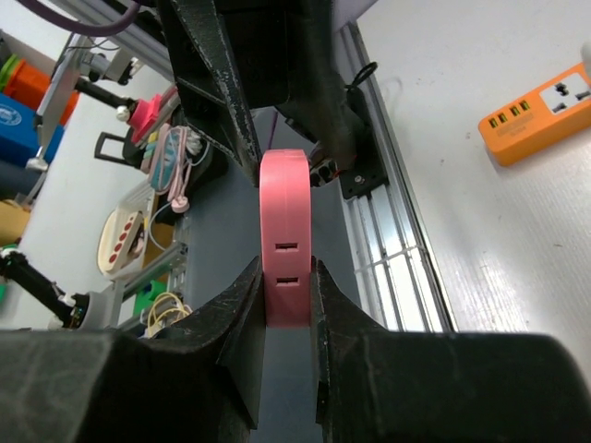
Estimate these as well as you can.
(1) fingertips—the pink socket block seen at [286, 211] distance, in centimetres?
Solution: 3.9
